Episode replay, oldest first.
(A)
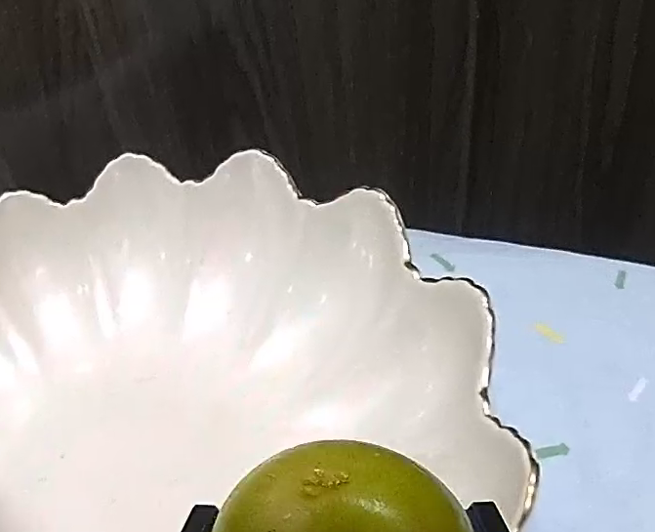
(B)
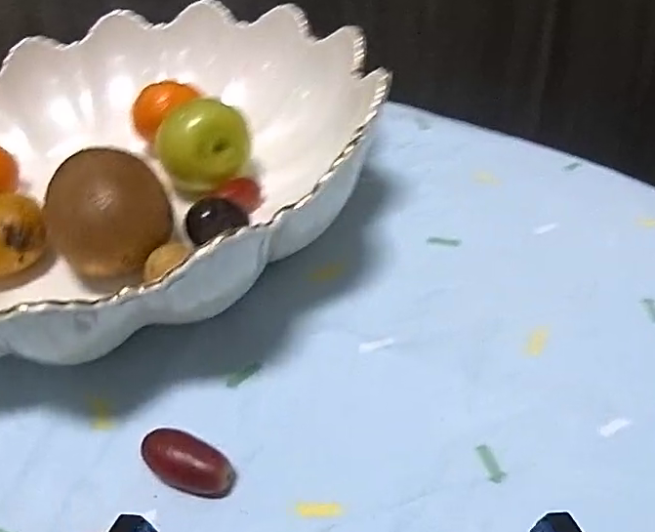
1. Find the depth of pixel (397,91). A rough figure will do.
61cm
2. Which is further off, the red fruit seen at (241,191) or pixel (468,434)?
the red fruit seen at (241,191)
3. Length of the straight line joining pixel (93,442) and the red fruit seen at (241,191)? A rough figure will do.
14cm
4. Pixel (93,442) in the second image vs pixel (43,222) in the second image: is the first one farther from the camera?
no
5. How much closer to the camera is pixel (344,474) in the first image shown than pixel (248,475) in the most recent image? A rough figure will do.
10cm
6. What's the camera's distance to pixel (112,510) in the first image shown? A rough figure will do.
21cm
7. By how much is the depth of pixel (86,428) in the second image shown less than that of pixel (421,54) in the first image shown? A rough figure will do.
31cm
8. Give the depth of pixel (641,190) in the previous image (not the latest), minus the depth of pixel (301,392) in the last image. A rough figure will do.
20cm
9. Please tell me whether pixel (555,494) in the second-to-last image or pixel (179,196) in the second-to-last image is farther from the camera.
pixel (179,196) in the second-to-last image
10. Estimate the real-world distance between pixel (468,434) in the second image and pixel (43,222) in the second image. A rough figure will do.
21cm
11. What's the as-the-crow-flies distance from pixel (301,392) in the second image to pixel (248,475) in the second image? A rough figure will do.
4cm
